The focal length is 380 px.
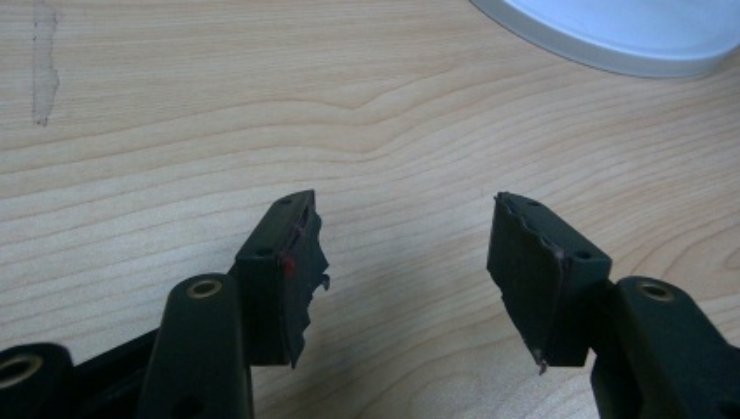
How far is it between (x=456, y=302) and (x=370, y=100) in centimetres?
9.8

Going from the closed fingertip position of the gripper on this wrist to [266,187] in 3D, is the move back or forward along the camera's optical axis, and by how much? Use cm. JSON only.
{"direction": "forward", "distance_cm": 3.3}

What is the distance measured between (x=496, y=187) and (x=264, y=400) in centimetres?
11.7

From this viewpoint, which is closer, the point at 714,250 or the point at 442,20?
the point at 714,250

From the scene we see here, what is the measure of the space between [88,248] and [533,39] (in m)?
0.234

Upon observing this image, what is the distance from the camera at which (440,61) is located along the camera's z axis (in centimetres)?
19.6

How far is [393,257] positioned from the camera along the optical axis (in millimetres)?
137

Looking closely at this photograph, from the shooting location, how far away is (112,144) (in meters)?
0.144

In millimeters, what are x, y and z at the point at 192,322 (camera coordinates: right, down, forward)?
(-28, 18, 60)

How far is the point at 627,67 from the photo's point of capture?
20.9cm

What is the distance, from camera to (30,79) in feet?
0.506

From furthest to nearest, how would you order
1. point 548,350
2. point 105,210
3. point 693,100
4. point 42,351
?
point 693,100 → point 105,210 → point 548,350 → point 42,351

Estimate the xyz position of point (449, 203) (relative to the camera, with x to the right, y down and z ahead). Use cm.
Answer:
(3.2, -0.3, 15.2)

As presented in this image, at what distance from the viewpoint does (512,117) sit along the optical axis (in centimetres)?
18.2

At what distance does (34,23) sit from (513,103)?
0.226m

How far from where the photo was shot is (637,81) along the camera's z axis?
0.694 feet

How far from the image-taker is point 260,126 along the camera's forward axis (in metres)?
0.158

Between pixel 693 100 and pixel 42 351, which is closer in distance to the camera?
pixel 42 351

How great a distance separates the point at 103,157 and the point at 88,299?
0.180 ft

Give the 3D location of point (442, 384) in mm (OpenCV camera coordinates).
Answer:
(22, 54, 117)

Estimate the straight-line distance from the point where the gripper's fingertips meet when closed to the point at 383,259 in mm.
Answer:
29

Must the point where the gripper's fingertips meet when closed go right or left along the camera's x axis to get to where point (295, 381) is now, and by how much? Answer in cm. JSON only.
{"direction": "left", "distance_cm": 3.2}

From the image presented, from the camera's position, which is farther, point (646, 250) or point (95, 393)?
point (646, 250)

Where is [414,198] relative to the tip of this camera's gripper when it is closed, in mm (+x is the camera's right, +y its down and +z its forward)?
(8, -7, 39)

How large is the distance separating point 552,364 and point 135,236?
0.129 m

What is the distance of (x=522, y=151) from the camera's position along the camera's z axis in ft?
0.565

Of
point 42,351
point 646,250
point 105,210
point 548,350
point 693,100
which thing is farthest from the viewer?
point 693,100
